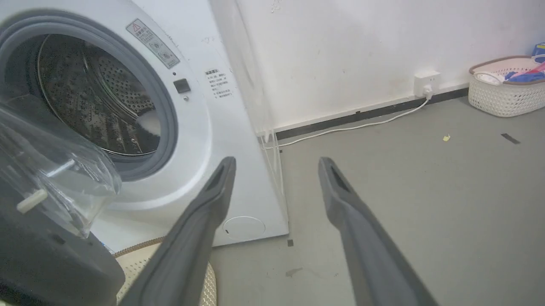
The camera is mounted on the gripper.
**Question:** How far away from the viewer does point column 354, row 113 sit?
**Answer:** 95 centimetres

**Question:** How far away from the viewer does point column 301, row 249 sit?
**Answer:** 58 centimetres

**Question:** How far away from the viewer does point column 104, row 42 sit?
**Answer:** 31 centimetres

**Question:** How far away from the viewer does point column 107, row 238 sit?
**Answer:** 58 centimetres

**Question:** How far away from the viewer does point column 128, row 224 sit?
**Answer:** 54 centimetres

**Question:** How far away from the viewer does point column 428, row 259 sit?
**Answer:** 48 centimetres

